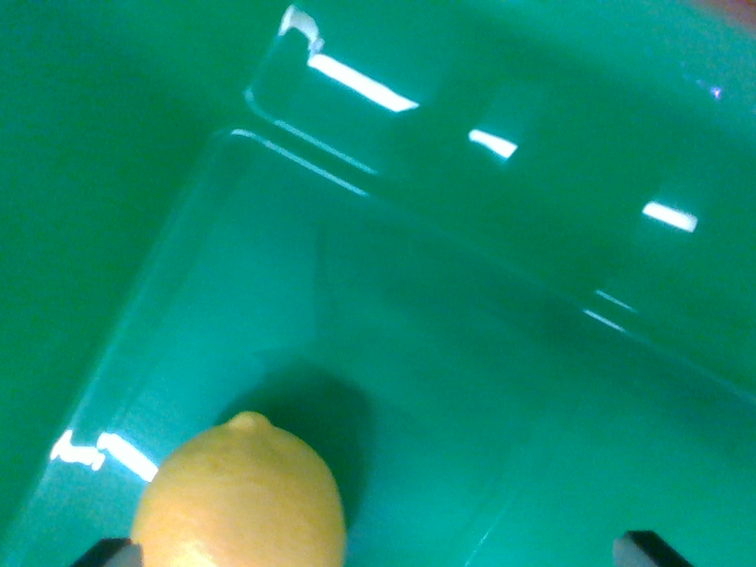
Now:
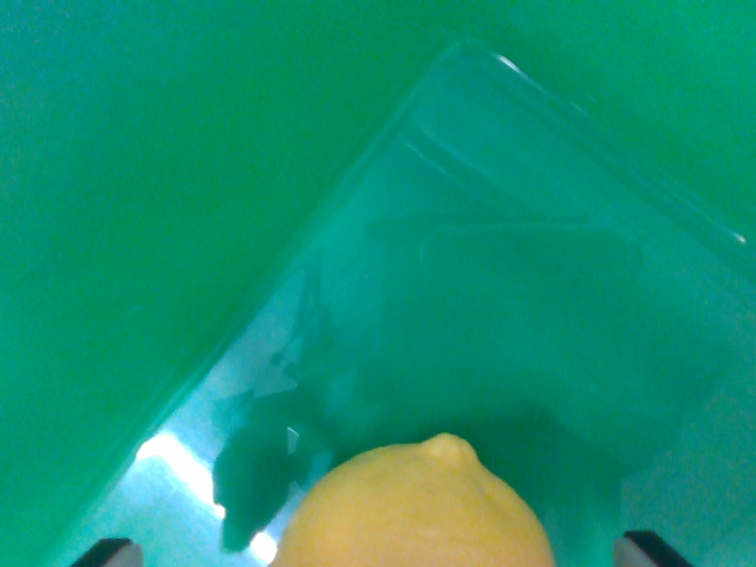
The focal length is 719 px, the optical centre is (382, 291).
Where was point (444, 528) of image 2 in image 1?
[232, 474]
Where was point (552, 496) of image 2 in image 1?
[355, 445]
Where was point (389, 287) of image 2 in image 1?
[210, 312]
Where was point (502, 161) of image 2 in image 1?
[275, 205]
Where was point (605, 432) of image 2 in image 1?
[384, 391]
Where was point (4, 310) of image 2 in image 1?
out of view
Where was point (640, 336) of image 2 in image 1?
[396, 316]
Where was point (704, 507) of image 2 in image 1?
[463, 432]
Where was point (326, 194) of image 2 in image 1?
[150, 250]
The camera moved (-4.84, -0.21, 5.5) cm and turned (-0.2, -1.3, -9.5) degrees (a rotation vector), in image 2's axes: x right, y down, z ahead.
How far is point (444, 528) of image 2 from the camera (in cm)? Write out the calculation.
Match in image 1: (232, 474)
Lens distortion: small
Corrected for the turn = (232, 474) rotated by (0.2, 1.3, 9.5) degrees = (221, 445)
Parallax in x = 221 - 444 = -223 px
Pixels from centre = 221 - 382 = -161 px
Depth = (focal length · move right - pixels from centre · move ahead) / parallax = (719 · (-4.84) - (-161) · 5.5) / (-223) = (-3479.96 - (-885.5)) / (-223) = -2594.46 / (-223) = 11.6 cm
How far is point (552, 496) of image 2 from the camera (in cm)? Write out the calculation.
Match in image 1: (355, 445)
Lens distortion: small
Corrected for the turn = (355, 445) rotated by (0.2, 1.3, 9.5) degrees = (346, 437)
Parallax in x = 346 - 552 = -206 px
Pixels from centre = 346 - 382 = -36 px
Depth = (focal length · move right - pixels from centre · move ahead) / parallax = (719 · (-4.84) - (-36) · 5.5) / (-206) = (-3479.96 - (-198)) / (-206) = -3281.96 / (-206) = 15.9 cm
